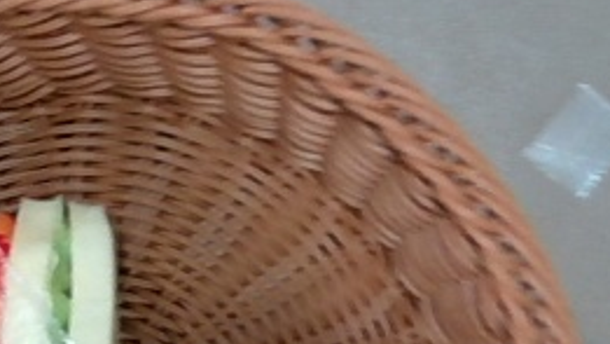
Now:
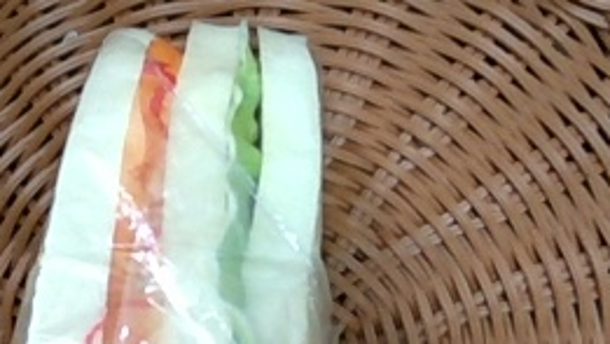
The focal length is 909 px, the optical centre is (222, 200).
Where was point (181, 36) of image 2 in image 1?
[14, 199]
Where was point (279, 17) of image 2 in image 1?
[84, 181]
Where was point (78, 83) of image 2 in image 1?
out of view
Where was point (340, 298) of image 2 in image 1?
out of view
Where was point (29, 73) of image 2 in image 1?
out of view
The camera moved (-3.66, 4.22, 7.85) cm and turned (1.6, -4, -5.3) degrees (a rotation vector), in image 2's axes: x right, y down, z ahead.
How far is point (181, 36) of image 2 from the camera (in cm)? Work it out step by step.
Same point in image 1: (14, 199)
Lens distortion: small
Without the rotation = (14, 199) rotated by (-1.6, 4, 5.3) degrees = (80, 208)
Disparity in y = 208 - 36 = 172 px
Pixels from centre = 208 - 200 = 8 px
Depth = (focal length × move down - pixels from centre × move ahead) / disparity = (909 × 4.22 - 8 × 7.85) / 172 = (3835.98 - 62.8) / 172 = 3773.18 / 172 = 21.9 cm
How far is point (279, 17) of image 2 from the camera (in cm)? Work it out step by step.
Same point in image 1: (84, 181)
Lens distortion: small
Without the rotation = (84, 181) rotated by (-1.6, 4, 5.3) degrees = (149, 197)
Disparity in y = 197 - 17 = 180 px
Pixels from centre = 197 - 200 = -3 px
Depth = (focal length × move down - pixels from centre × move ahead) / disparity = (909 × 4.22 - (-3) × 7.85) / 180 = (3835.98 - (-23.55)) / 180 = 3859.53 / 180 = 21.4 cm
